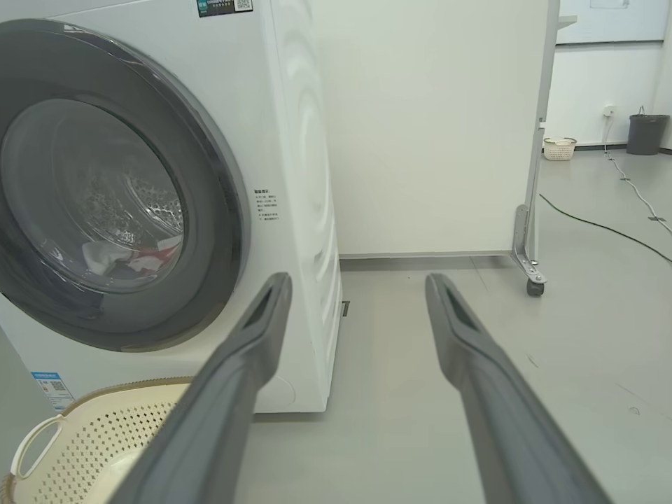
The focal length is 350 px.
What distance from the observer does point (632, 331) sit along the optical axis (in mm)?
786

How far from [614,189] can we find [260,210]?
2007mm

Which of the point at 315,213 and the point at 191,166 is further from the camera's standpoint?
the point at 315,213

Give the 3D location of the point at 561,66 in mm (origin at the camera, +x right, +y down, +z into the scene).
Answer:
(1569, -1299, 2323)

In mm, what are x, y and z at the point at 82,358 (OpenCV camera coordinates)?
(-448, 188, 610)

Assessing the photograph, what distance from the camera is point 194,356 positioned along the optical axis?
1.930ft

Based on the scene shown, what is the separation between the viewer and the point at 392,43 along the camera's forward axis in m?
0.827

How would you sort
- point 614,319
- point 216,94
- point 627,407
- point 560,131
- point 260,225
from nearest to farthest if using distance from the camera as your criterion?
point 216,94
point 260,225
point 627,407
point 614,319
point 560,131

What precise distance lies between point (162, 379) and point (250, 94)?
488 mm

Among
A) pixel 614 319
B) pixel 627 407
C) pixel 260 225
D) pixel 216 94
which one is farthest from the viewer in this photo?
pixel 614 319

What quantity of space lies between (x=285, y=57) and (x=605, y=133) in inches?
117.48

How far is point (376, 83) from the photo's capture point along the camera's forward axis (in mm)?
876

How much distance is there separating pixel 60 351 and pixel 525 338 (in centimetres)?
95.7

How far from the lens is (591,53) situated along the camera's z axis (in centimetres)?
227.4

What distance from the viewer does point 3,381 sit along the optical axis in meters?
0.831

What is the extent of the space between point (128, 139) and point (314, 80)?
13.78 inches

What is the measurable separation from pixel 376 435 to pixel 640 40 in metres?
3.132

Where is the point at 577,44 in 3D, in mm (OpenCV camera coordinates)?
(1658, -1426, 2264)

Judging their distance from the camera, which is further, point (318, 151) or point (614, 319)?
point (614, 319)

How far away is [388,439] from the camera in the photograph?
1.970ft

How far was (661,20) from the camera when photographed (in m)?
2.154

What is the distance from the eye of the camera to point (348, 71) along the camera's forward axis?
869 mm
